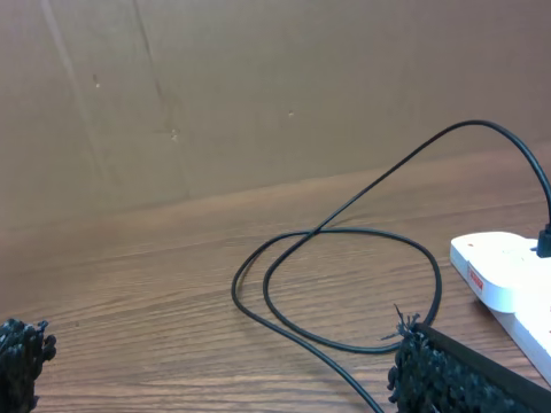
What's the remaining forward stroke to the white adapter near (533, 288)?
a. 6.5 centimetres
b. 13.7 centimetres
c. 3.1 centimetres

b.

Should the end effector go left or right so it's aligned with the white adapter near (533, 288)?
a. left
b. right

b.

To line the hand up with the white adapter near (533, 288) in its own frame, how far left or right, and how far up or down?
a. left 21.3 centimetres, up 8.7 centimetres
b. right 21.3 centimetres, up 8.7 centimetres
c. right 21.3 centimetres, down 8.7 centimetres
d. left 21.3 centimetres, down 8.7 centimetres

c.

